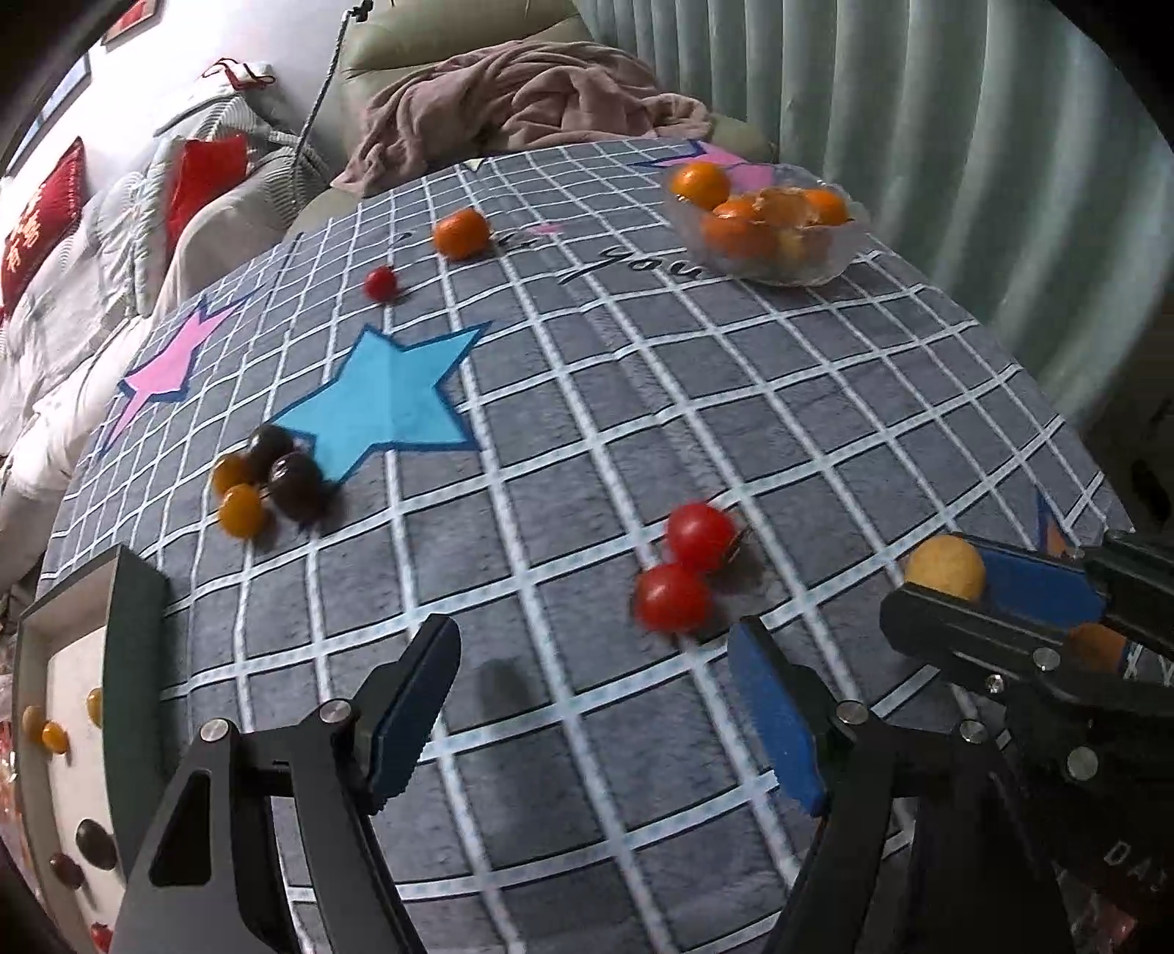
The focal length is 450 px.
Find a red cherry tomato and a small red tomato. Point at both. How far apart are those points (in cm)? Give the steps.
Red cherry tomato: at (381, 286), depth ≈ 23.4 cm
Small red tomato: at (670, 601), depth ≈ 11.8 cm
Difference in the image plane ≈ 22.0 cm
Depth difference = 23.4 - 11.8 = 11.6 cm
Total distance = √(difference in the image plane² + depth difference²) = √(22.0² + 11.6²) = 24.9 cm
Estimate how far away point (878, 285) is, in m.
0.222
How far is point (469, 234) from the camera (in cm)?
24.5
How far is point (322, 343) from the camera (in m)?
0.230
